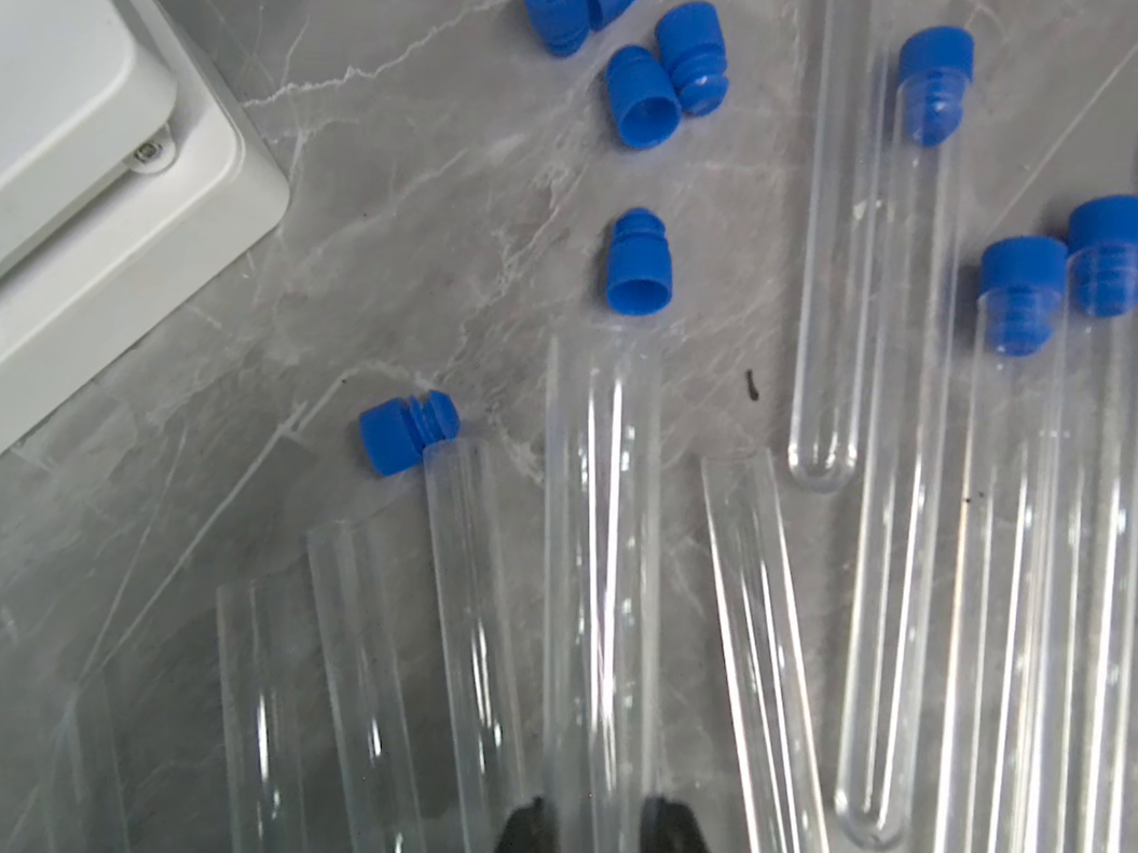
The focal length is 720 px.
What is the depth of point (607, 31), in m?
0.189
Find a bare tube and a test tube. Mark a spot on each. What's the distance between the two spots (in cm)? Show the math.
Bare tube: pixel (601, 362), depth ≈ 17.3 cm
Test tube: pixel (918, 250), depth ≈ 16.4 cm
Difference in the image plane ≈ 7.6 cm
Depth difference = 17.3 - 16.4 = 0.9 cm
Straight-line distance = √(difference in the image plane² + depth difference²) = √(7.6² + 0.9²) = 7.7 cm
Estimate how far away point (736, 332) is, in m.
0.168
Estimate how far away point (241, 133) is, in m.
0.178
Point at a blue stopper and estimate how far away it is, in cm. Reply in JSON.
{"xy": [687, 30], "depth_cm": 17.0}
